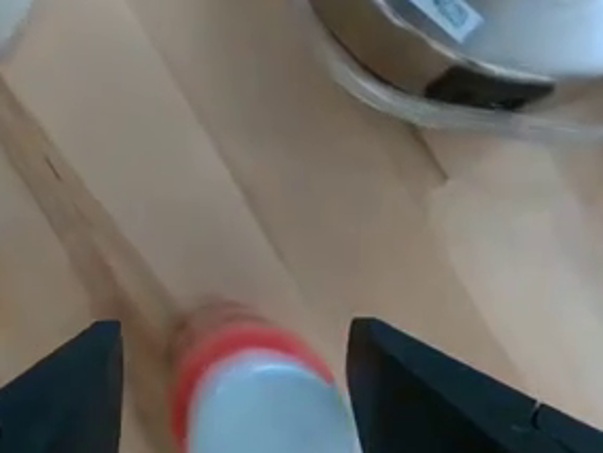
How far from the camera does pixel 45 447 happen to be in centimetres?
6.3

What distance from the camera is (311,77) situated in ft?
0.701

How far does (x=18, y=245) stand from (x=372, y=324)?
12.9cm

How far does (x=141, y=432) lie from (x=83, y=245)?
0.190 feet

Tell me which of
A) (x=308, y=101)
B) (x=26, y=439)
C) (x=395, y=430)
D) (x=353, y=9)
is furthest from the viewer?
(x=308, y=101)

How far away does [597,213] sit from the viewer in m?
0.229

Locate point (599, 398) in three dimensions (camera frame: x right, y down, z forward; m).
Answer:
(0.089, 0.052, 0.226)

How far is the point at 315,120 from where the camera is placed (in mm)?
213

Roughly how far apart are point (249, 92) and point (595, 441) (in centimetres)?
15.7

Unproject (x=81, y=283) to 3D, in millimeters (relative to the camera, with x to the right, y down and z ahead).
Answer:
(-65, 17, 197)

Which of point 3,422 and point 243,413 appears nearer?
point 3,422

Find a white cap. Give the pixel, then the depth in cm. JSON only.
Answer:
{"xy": [257, 434], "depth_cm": 10.6}

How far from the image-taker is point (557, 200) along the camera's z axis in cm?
22.6

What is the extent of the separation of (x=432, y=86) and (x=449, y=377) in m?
0.131

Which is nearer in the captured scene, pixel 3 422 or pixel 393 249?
pixel 3 422

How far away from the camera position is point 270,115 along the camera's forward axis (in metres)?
0.211

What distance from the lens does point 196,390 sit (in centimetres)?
11.6

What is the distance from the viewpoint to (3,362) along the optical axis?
0.629 ft
